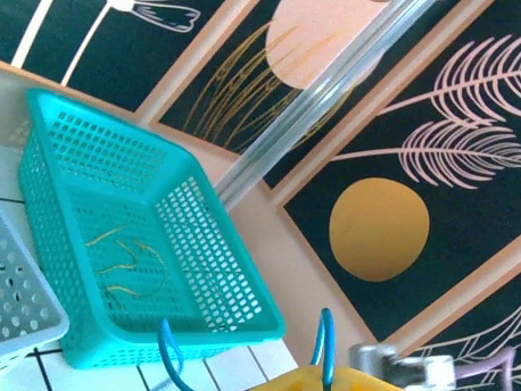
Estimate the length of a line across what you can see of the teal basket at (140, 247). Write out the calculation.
Real size ≈ 25.2 cm
Edges: (35, 245), (218, 198)
Apparent size = √((218 - 35)² + (245 - 198)²) = 189 px
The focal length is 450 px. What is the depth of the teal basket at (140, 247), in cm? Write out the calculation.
Distance from the camera = focal length × real size / apparent size = 450 × 25.2 / 189 = 60.0 cm
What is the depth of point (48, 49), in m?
0.506
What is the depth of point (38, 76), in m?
0.524
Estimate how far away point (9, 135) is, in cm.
56.1
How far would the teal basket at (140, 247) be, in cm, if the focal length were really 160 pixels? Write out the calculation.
Distance from the camera = focal length × real size / apparent size = 160 × 25.2 / 189 = 21.3 cm
